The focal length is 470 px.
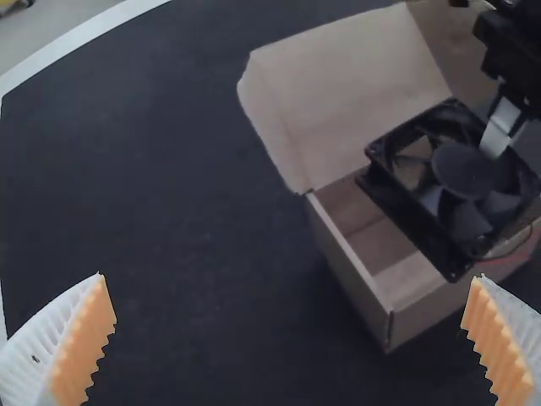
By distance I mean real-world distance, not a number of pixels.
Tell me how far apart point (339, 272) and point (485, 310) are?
11.45 inches

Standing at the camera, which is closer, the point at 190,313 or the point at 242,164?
the point at 190,313

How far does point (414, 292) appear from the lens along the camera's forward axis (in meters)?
0.41

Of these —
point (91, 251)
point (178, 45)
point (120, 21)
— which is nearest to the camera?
point (91, 251)

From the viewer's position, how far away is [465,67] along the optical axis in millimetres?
373

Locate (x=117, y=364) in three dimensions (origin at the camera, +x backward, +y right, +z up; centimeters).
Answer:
(-40.6, -17.0, -15.0)

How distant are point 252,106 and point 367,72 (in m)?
0.14

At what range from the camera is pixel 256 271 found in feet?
1.46

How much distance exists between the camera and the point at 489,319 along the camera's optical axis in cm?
11.4

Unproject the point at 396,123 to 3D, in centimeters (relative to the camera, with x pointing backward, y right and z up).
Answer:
(-39.0, 9.0, 7.6)

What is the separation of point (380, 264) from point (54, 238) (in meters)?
0.39

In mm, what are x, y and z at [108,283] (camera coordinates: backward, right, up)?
(-463, -197, -78)

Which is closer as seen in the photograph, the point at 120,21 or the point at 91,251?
the point at 91,251

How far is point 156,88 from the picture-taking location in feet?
2.14

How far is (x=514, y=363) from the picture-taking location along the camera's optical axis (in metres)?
0.10

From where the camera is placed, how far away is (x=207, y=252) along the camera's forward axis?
46.8cm

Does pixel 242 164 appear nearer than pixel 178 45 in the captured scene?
Yes

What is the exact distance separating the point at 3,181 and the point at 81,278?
0.940 ft

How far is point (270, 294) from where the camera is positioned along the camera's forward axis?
0.43 metres

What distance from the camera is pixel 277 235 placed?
467mm

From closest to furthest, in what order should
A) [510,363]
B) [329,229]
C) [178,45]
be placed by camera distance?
[510,363], [329,229], [178,45]

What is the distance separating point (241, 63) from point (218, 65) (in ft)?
0.12

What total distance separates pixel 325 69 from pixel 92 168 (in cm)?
36.1
